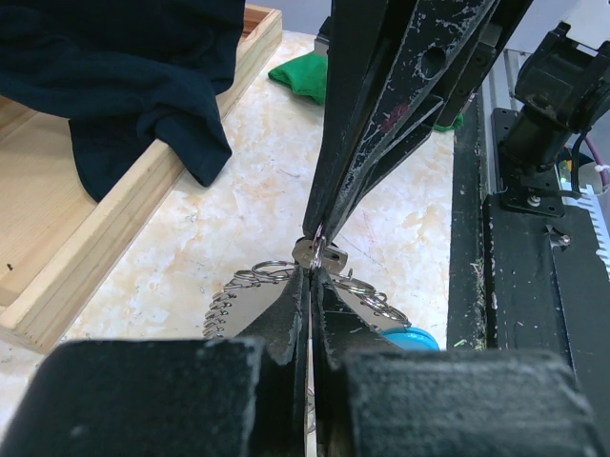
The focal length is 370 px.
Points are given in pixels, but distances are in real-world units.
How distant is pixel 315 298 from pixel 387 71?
0.077 metres

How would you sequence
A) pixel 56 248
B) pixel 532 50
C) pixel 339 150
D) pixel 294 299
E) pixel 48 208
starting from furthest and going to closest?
pixel 532 50 → pixel 48 208 → pixel 56 248 → pixel 339 150 → pixel 294 299

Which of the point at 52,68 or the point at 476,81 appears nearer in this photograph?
the point at 476,81

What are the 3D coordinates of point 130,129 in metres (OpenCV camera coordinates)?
(-0.196, -0.108, 0.403)

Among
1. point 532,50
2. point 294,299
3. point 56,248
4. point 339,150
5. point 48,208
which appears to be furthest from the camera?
point 532,50

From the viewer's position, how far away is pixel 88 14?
14.11 inches

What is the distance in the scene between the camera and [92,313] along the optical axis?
0.314m

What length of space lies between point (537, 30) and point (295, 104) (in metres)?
0.456

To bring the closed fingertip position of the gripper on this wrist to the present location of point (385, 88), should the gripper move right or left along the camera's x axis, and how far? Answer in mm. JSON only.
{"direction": "right", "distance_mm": 24}

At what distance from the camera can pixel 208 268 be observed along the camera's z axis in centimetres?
34.9

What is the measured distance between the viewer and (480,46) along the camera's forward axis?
0.135m

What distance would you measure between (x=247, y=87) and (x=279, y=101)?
0.053 m

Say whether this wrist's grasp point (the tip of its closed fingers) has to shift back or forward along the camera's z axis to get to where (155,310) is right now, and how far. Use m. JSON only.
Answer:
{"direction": "forward", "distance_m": 0.170}

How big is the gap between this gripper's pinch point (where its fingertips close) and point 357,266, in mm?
217

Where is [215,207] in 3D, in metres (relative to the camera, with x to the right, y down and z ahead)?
(-0.100, -0.023, 0.395)

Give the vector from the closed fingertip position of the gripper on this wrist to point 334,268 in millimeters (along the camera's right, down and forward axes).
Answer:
(10, -2, 16)

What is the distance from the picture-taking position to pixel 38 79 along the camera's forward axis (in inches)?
13.68

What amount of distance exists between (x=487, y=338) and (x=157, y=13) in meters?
0.451

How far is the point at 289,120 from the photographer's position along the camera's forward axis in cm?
49.7

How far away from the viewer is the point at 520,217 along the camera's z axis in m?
0.410

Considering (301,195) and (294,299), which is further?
(301,195)

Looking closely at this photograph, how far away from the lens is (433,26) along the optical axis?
4.30 inches

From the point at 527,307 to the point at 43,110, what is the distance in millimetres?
493

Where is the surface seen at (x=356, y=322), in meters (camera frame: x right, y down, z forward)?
(0.012, 0.023, 0.094)

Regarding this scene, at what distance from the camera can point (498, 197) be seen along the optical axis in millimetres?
425

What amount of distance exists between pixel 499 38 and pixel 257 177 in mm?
318

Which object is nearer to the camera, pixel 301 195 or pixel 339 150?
pixel 339 150
